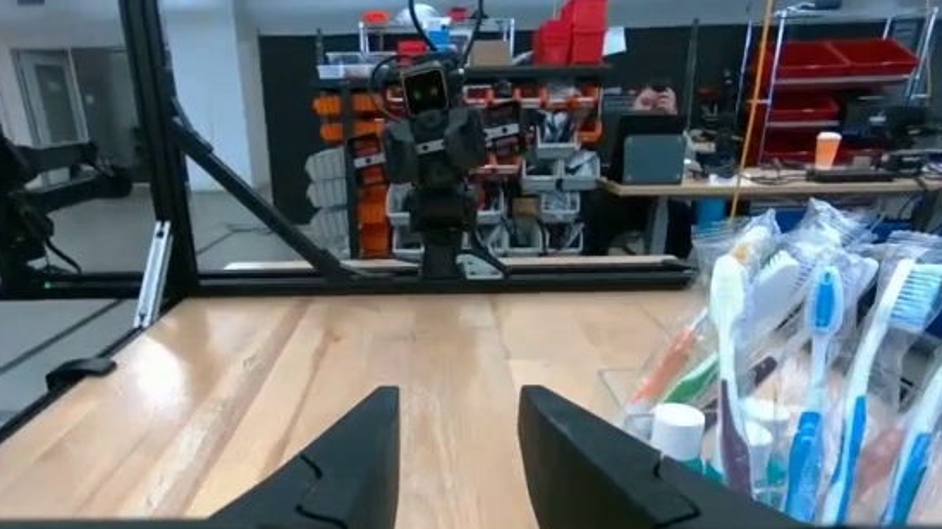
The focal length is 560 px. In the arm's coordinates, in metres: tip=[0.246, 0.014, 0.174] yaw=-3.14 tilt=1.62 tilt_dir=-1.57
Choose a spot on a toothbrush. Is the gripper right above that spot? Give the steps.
Toothbrush: at (905, 308)
Going straight down, the gripper lands: below the image
Gap right in the image: about 0.199 m
Gap up in the image: about 0.124 m
Image right, in the arm's axes = (cos(yaw), sin(yaw)) = (cos(-3.14), sin(-3.14)) = (-1.000, -0.002)
Image up, in the arm's axes = (-sin(yaw), cos(yaw)) = (0.002, -1.000)
Move = gap right * image right + gap up * image up = 0.199 * (-1.000, -0.002) + 0.124 * (0.002, -1.000) = (-0.199, -0.124) m
Goal = tip + move = (0.246, 0.014) + (-0.199, -0.124) = (0.047, -0.110) m
Distance to move = sqrt((-0.199)^2 + (-0.124)^2) = 0.234 m
Lined up (within 0.02 m)? 0.234 >= 0.02, so no
